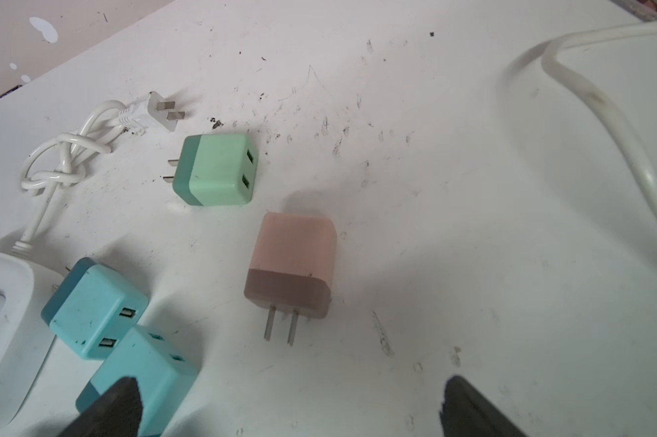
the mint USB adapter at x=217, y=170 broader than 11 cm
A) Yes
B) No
B)
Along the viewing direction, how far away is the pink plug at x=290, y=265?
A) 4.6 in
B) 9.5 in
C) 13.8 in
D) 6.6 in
D)
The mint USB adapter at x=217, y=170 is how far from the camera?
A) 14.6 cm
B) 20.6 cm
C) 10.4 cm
B)
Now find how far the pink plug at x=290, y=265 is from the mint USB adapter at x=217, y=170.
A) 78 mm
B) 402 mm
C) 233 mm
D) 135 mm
A)
